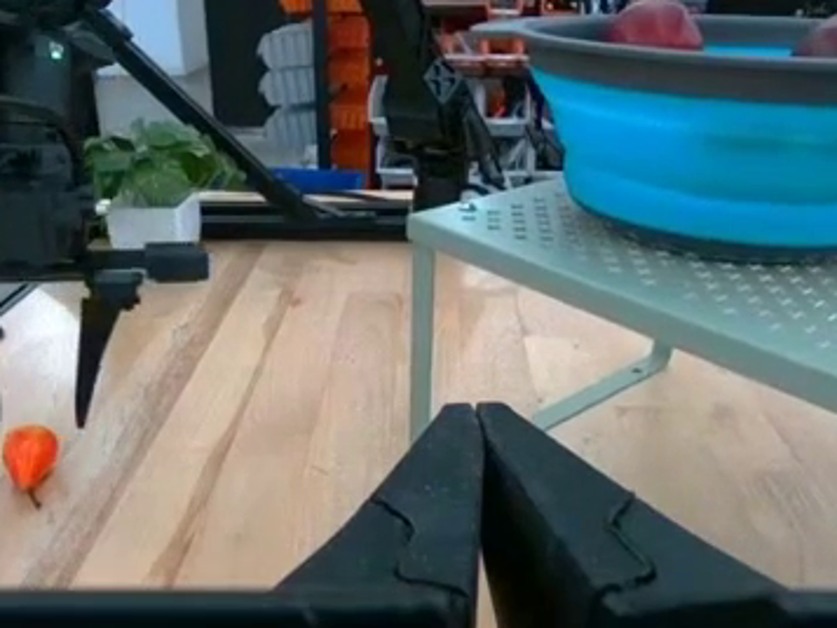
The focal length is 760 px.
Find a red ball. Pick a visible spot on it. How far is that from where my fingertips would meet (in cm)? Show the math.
Where the fingertips would meet: pixel (470, 434), depth ~ 10.9 cm
Red ball: pixel (657, 22), depth ~ 36.3 cm
Ahead = object depth - fingertip depth = 36.3 - 10.9 = 25.4 cm
Right of the fingertips ~ 11.4 cm
Down from the fingertips ~ -15.4 cm
Distance = sqrt(ahead**2 + right**2 + down**2) = sqrt(25.4**2 + 11.4**2 + (-15.4)**2) = 31.8 cm
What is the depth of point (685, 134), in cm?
26.3
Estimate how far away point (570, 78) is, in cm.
28.5
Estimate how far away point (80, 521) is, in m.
0.389
